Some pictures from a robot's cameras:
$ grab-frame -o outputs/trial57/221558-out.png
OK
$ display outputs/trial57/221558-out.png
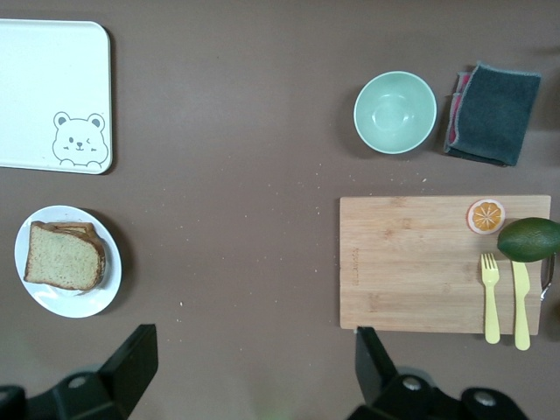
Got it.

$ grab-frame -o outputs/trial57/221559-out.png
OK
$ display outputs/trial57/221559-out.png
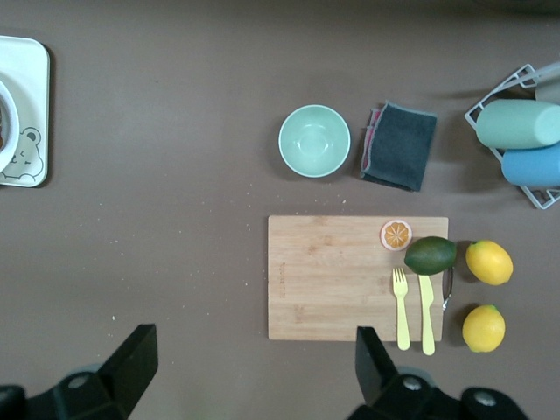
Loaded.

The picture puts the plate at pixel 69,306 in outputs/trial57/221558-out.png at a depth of 671 millimetres.
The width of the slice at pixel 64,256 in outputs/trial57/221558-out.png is 142 millimetres.
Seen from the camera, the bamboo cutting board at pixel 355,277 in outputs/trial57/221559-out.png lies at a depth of 628 millimetres.
